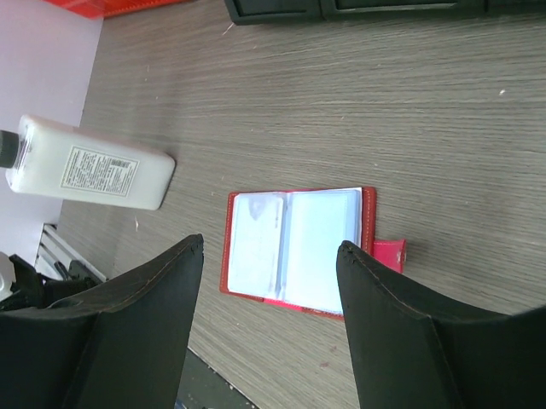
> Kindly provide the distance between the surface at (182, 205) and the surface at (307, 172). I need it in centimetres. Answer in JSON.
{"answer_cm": 18.4}
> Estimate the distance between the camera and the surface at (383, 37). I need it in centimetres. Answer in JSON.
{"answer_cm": 26.5}
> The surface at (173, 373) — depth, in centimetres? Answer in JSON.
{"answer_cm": 10.8}
